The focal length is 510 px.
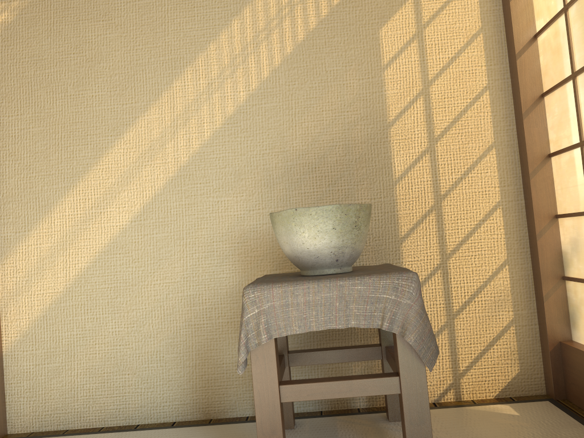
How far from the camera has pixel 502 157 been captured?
2.15 m

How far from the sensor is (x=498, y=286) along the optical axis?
213 centimetres

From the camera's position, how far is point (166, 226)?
7.26 ft

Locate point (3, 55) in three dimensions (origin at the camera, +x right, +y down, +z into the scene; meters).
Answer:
(-1.31, -0.74, 2.29)

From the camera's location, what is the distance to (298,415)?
2.11 meters

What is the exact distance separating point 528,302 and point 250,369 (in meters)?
1.21

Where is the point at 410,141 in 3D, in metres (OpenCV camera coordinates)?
(0.51, -0.33, 2.18)

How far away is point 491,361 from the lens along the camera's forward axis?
6.94 feet

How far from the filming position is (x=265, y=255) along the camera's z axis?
7.17 feet

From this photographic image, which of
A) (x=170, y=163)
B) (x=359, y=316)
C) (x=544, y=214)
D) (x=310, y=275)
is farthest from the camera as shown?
(x=170, y=163)

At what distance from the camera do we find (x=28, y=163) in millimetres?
2260

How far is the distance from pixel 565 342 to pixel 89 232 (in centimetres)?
203

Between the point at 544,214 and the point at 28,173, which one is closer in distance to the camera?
the point at 544,214

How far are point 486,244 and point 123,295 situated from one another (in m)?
1.58

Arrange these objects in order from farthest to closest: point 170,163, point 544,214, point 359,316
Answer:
point 170,163
point 544,214
point 359,316

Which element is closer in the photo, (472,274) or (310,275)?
(310,275)

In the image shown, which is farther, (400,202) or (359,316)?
(400,202)

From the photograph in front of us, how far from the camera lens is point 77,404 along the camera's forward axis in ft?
7.21

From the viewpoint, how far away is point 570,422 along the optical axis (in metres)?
1.76

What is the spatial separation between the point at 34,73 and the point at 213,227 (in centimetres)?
108

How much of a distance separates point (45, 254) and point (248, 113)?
3.58ft

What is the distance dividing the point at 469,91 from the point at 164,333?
1677 millimetres

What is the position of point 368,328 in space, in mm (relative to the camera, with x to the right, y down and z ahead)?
(324, 467, 2149)
